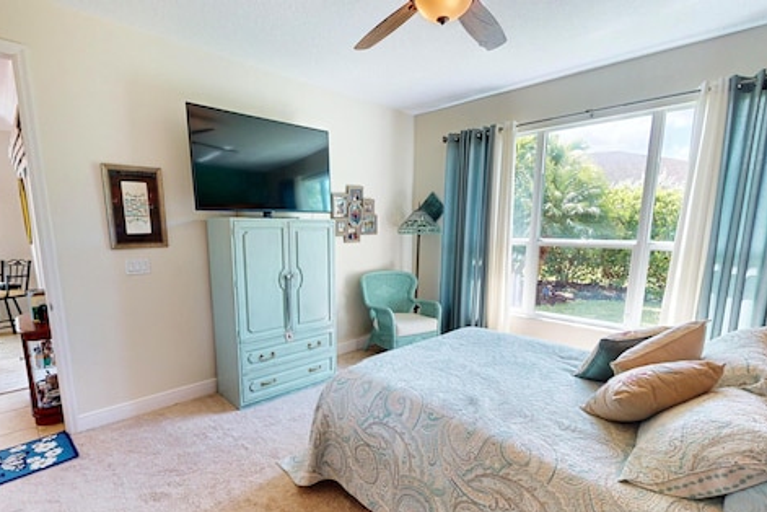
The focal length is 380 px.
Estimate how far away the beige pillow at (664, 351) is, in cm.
153.9
